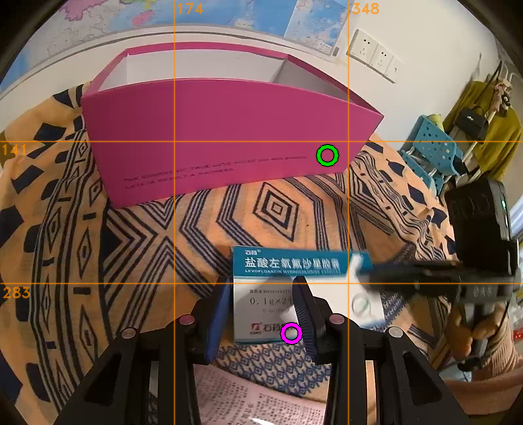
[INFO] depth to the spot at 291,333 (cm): 11
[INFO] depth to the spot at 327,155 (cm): 22
